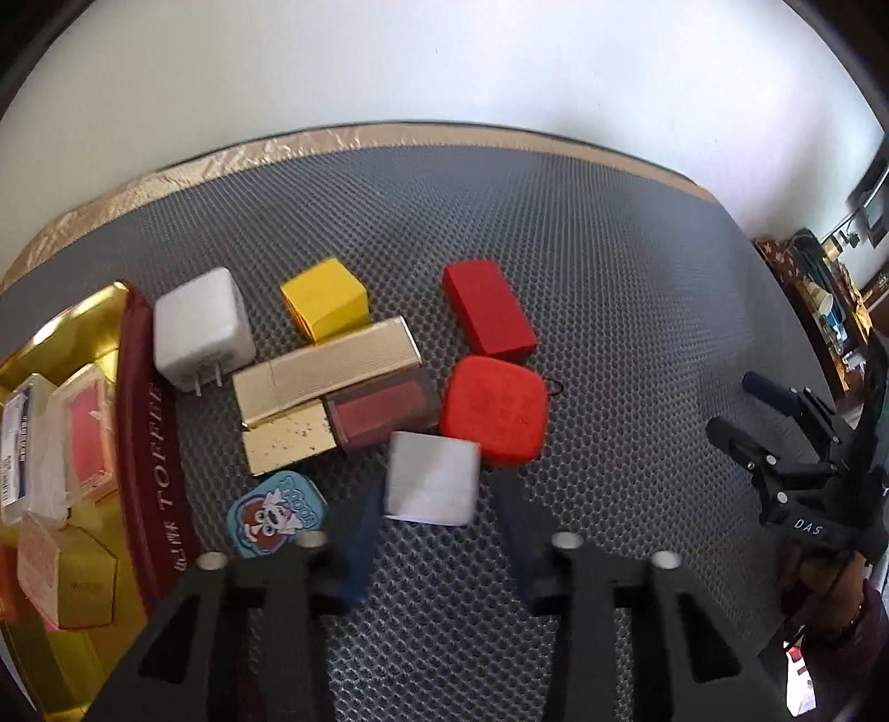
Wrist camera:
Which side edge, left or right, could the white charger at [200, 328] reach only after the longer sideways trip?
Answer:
right
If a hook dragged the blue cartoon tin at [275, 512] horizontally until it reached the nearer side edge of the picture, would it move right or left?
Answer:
left
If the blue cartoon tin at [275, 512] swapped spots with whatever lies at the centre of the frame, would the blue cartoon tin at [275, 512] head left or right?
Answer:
right
